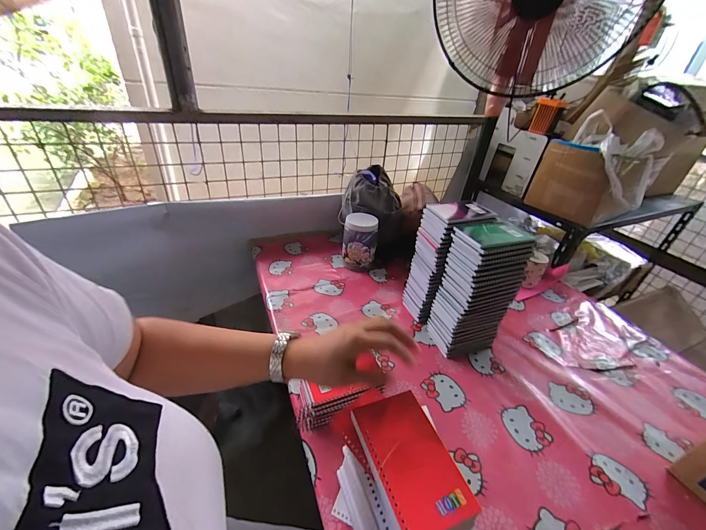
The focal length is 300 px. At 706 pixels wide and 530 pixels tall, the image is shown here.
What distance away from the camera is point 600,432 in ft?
1.842

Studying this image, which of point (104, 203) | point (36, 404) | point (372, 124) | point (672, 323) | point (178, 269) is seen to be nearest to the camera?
point (36, 404)

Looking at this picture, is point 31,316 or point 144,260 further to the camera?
point 144,260

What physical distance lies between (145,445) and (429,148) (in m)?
1.204

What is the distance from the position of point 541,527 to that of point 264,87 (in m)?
2.402

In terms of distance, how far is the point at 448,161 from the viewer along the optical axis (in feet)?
4.035

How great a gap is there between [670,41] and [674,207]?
2.203 ft

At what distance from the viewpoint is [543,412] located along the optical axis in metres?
0.587

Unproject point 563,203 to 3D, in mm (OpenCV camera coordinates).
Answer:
(649, -192, 939)

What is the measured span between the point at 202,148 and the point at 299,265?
420 mm

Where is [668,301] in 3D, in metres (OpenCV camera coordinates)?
(1.316, 0.150, 1.269)

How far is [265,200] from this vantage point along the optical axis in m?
0.990

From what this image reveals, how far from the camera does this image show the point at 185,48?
0.684m

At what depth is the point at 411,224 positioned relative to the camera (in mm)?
970

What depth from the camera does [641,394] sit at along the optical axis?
0.635 m

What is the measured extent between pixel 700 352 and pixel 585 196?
91.7cm

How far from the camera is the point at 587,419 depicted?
1.903 ft

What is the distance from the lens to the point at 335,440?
514 mm

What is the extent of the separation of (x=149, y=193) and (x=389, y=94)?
6.784 ft

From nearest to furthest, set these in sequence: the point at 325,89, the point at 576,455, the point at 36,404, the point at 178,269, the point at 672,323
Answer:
the point at 36,404
the point at 576,455
the point at 178,269
the point at 672,323
the point at 325,89

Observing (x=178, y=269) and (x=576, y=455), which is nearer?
(x=576, y=455)

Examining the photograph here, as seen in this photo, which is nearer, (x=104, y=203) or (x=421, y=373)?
(x=421, y=373)

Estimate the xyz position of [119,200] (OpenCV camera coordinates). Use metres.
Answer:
(-0.635, -0.175, 0.828)
